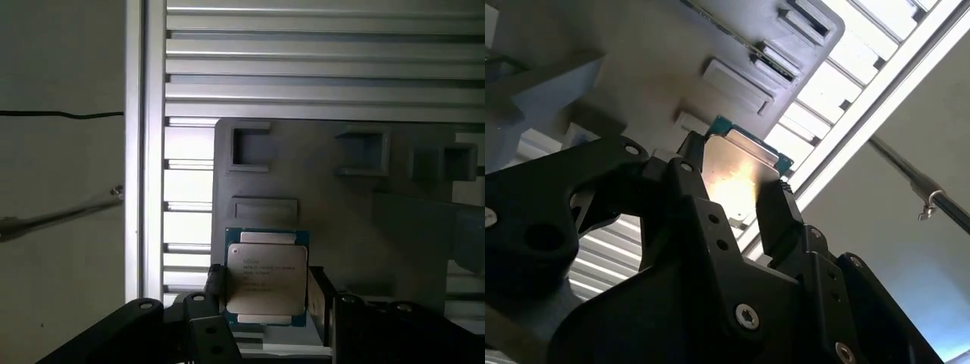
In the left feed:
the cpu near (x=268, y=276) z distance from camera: 15.8 centimetres
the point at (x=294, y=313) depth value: 15.8 centimetres
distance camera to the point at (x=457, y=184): 27.5 centimetres
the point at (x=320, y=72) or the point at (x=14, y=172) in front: the point at (x=320, y=72)
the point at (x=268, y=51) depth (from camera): 27.3 centimetres
